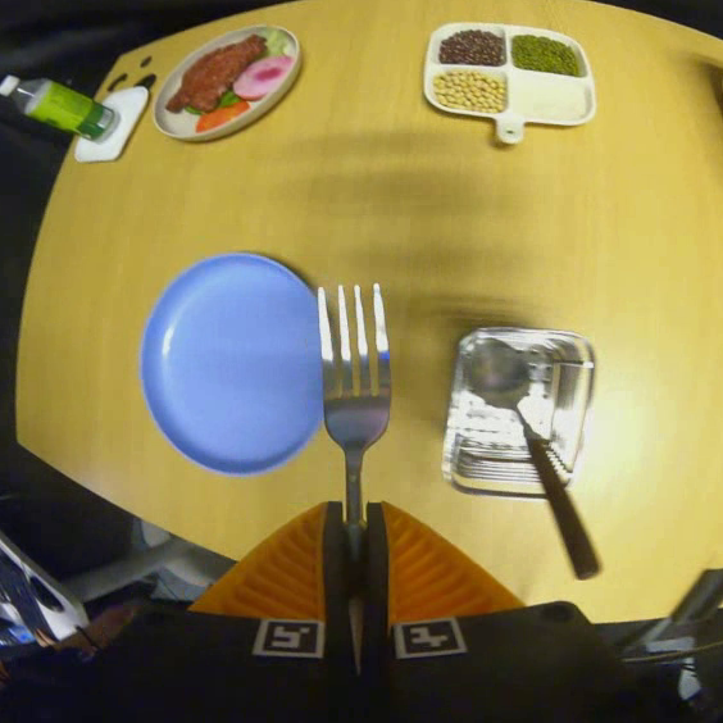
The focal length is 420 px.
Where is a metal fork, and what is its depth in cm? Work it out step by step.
Location: (345, 407)
Endpoints: (325, 414), (389, 410)
Apparent size = √((389 − 325)² + (414 − 410)²) = 64 px
True size ≈ 2.5 cm
Depth = focal length × true size ÷ apparent size = 420 × 2.5 ÷ 64 = 16.4 cm
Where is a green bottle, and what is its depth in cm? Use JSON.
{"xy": [95, 114], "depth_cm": 41.3}
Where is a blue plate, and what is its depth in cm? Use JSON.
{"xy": [231, 332], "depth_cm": 37.3}
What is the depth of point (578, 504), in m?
0.28
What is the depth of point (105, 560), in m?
1.13
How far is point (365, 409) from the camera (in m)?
0.16
